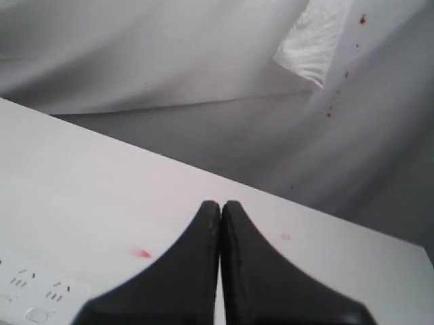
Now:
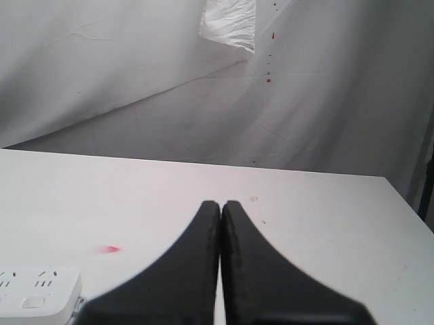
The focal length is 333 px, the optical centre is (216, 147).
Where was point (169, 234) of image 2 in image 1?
hidden
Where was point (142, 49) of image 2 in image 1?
[213, 57]
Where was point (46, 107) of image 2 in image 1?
[111, 89]
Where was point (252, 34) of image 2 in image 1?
[326, 69]
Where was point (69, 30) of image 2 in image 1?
[151, 23]
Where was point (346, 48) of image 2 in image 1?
[418, 105]
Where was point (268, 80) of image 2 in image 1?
[329, 115]
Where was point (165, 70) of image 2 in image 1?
[230, 81]
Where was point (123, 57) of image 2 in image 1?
[194, 60]
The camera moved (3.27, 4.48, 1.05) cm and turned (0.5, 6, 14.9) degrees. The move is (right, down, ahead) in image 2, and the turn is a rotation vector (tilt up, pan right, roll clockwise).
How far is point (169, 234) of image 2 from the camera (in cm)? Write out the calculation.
Same point in image 1: hidden, so can't triangulate
Estimated depth ≈ 47.6 cm
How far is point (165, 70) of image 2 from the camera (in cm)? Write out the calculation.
Same point in image 1: (230, 81)
Lens distortion: small
With the camera's turn undone = (230, 81) rotated by (-0.5, -6, -14.9) degrees = (178, 87)
Parallax in y = 87 - 70 = 17 px
Pixels from centre = 87 - 147 = -60 px
Depth = (focal length × move down - pixels from centre × move ahead) / parallax = (333 × 4.48 - (-60) × 1.05) / 17 = (1491.84 - (-63)) / 17 = 1554.84 / 17 = 91.5 cm
